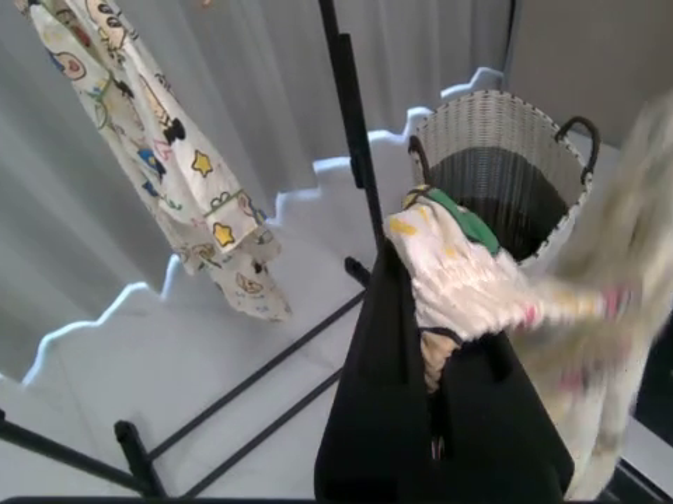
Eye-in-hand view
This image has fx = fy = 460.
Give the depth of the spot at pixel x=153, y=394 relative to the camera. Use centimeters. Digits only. 119
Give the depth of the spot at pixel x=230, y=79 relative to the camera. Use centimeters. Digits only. 120
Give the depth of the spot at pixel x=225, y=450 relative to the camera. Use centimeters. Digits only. 106
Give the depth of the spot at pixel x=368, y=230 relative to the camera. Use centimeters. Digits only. 140
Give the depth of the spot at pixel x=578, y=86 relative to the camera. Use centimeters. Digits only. 145
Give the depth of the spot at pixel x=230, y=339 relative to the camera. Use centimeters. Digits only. 124
